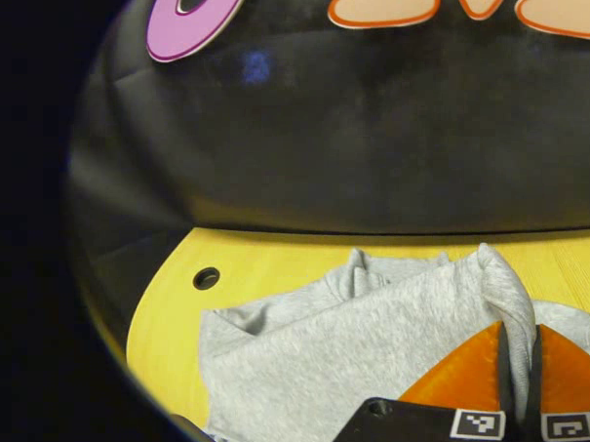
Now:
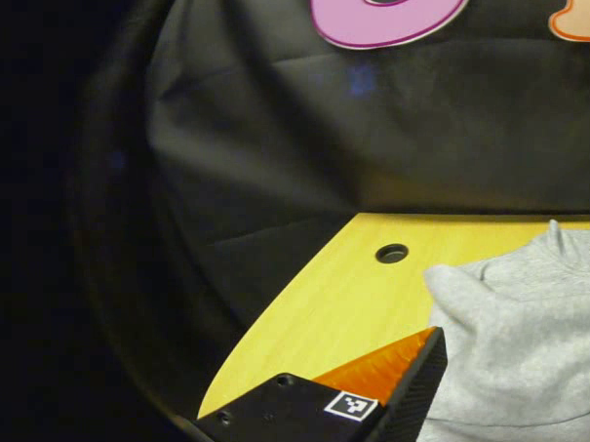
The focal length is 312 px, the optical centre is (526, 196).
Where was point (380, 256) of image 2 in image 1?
[199, 280]
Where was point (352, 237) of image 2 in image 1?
[181, 257]
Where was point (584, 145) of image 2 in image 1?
[387, 158]
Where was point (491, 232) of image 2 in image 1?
[299, 258]
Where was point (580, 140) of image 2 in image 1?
[381, 151]
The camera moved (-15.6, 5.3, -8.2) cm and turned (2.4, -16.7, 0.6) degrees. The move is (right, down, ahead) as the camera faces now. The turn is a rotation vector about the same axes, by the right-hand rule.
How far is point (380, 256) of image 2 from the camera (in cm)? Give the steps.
In image 1: (199, 280)
Lens distortion: too large to triangulate
Depth ~ 44.3 cm
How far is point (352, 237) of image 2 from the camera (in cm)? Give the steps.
In image 1: (181, 257)
Lens distortion: too large to triangulate
Depth ~ 48.6 cm
